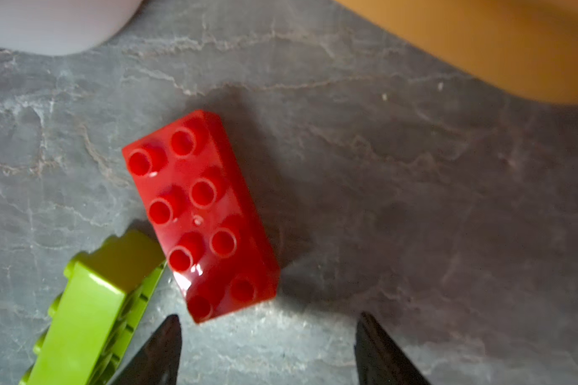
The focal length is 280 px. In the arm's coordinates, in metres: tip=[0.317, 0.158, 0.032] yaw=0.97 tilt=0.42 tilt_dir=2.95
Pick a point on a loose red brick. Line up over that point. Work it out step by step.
Loose red brick: at (200, 215)
Spot straight below the gripper: (269, 300)
Offset right in the picture ≈ -0.020 m
Offset up in the picture ≈ 0.037 m
Picture right, in the arm's axes = (cos(yaw), sin(yaw)) = (cos(0.97), sin(0.97)) = (0.565, 0.825)
Picture up, in the arm's axes = (-sin(yaw), cos(yaw)) = (-0.825, 0.565)
Move = offset right × picture right + offset up × picture up = -0.020 × (0.565, 0.825) + 0.037 × (-0.825, 0.565) = (-0.042, 0.004) m
Target = tip + move = (0.317, 0.158) + (-0.042, 0.004) = (0.275, 0.162) m
Distance to move = √((-0.042)² + 0.004²) = 0.042 m
Already lined up (within 0.02 m)? 0.042 ≥ 0.02, so no
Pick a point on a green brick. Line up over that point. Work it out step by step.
Green brick: at (88, 320)
Spot straight below the gripper: (269, 300)
Offset right in the picture ≈ -0.054 m
Offset up in the picture ≈ 0.005 m (as if seen from straight overhead; perspective puts the point's pixel below the landing spot)
Picture right, in the arm's axes = (cos(yaw), sin(yaw)) = (cos(0.97), sin(0.97)) = (0.565, 0.825)
Picture up, in the arm's axes = (-sin(yaw), cos(yaw)) = (-0.825, 0.565)
Move = offset right × picture right + offset up × picture up = -0.054 × (0.565, 0.825) + 0.005 × (-0.825, 0.565) = (-0.035, -0.042) m
Target = tip + move = (0.317, 0.158) + (-0.035, -0.042) = (0.282, 0.116) m
Distance to move = √((-0.035)² + (-0.042)²) = 0.055 m
Already lined up (within 0.02 m)? 0.055 ≥ 0.02, so no
